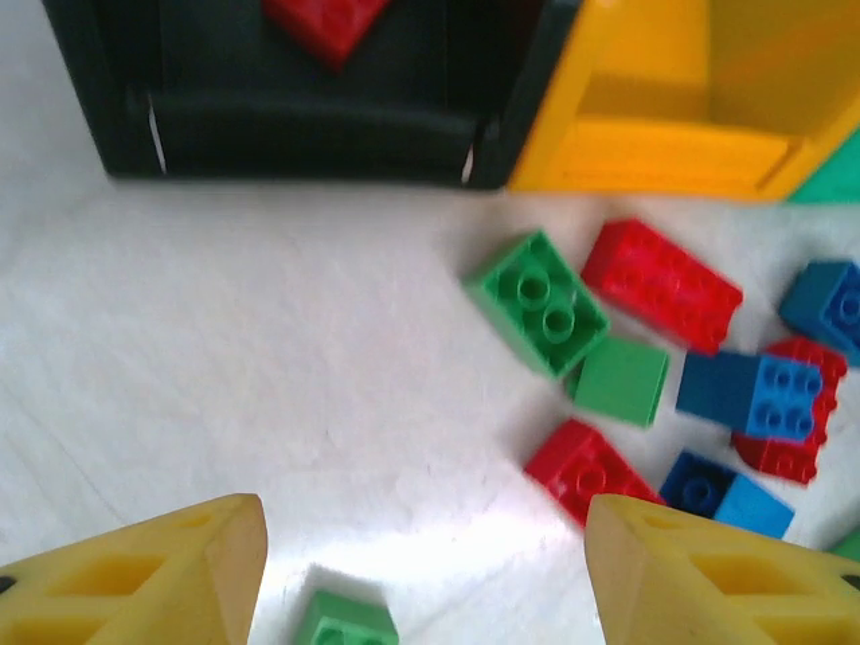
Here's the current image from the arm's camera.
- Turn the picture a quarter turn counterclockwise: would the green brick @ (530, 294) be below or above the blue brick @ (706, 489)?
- Below.
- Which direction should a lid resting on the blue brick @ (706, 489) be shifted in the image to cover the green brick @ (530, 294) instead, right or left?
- Left.
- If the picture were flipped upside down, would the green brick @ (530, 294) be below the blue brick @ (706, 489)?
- Yes.
